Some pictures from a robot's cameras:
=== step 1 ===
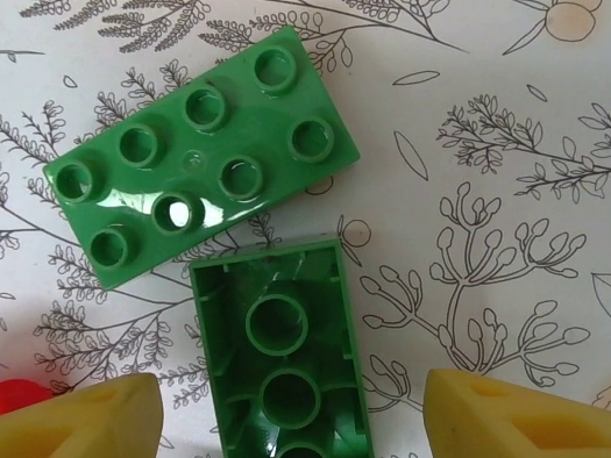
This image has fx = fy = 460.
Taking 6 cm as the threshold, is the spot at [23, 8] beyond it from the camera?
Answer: Yes.
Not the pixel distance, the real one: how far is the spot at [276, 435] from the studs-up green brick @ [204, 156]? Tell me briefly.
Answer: Roughly 7 cm in a straight line.
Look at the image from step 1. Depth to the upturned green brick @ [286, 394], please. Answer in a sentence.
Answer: The upturned green brick @ [286, 394] sits about 10 cm away.
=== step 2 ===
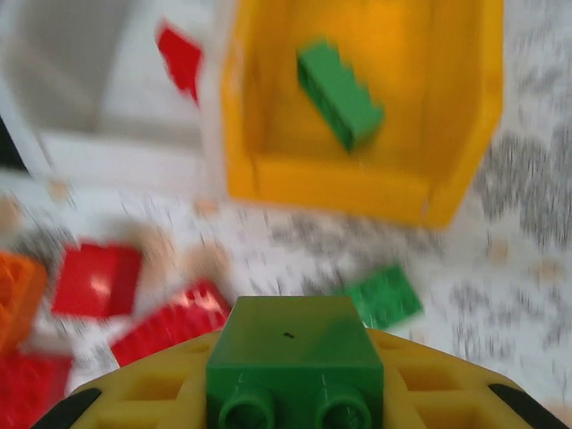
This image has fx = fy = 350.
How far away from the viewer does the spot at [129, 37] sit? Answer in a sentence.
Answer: The camera is 25 cm from the spot at [129, 37].
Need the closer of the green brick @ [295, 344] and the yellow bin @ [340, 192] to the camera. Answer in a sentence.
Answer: That's the green brick.
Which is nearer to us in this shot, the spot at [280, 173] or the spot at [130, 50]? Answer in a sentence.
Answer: The spot at [280, 173] sits closer.
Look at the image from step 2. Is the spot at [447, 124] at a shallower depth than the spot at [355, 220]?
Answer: Yes.
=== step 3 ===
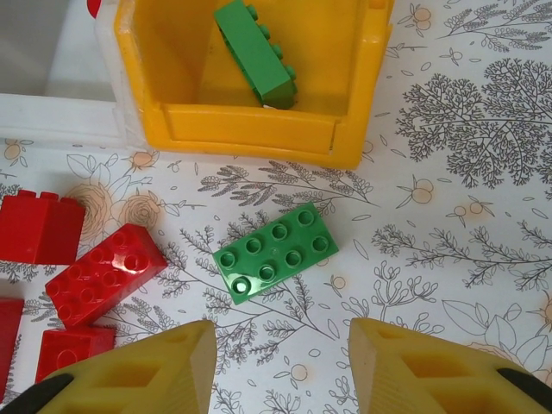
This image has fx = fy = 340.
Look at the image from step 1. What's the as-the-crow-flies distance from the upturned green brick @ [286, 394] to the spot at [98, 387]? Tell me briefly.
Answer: Around 4 cm, point to point.
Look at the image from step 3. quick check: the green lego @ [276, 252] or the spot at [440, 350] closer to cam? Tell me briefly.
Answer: The spot at [440, 350].
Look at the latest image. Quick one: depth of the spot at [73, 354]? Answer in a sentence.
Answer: That's 18 cm.
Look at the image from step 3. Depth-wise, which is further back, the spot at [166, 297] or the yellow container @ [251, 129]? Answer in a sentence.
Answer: I'd go with the spot at [166, 297].
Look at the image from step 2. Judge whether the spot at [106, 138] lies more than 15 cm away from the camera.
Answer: Yes.
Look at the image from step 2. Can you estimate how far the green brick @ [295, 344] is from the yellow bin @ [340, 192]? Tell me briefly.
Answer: Around 12 cm, point to point.
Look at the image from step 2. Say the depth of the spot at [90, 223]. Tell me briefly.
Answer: 23 cm, roughly.
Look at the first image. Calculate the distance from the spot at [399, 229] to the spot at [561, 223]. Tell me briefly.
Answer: 4 cm or so.
